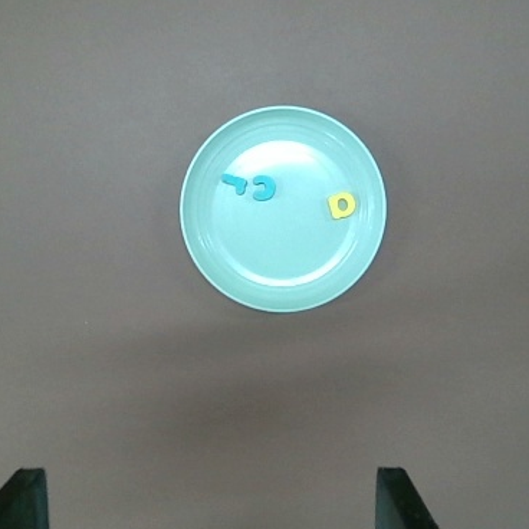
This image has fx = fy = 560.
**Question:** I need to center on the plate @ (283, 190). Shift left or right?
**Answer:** Right.

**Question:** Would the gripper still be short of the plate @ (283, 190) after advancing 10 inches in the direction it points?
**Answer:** yep

